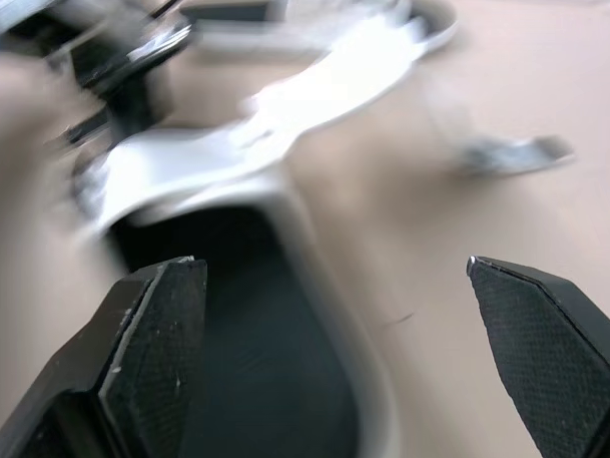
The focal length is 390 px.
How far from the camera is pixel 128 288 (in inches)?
2.82

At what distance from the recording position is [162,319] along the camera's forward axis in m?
0.071

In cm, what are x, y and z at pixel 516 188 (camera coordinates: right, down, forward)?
(14.0, -2.7, 25.9)

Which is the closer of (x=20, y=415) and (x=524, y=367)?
(x=20, y=415)

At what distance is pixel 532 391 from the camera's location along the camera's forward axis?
7.6cm

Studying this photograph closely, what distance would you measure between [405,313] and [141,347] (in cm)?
15.0

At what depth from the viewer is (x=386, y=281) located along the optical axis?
208 millimetres

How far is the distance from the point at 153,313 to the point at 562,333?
71 mm

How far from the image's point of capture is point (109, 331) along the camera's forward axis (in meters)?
0.062

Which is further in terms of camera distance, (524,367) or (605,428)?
(524,367)

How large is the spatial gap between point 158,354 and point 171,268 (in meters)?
0.019

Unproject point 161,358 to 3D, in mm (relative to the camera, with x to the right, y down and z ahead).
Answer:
(-25, 23, 68)

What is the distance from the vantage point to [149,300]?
0.222ft

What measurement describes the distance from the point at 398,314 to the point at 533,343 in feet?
0.380

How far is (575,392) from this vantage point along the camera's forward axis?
6.4 centimetres

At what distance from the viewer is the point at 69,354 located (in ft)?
0.194

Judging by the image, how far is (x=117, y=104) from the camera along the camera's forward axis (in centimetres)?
22.8

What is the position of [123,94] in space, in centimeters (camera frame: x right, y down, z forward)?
(-10.6, -7.8, 22.6)

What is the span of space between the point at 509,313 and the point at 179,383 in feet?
0.231
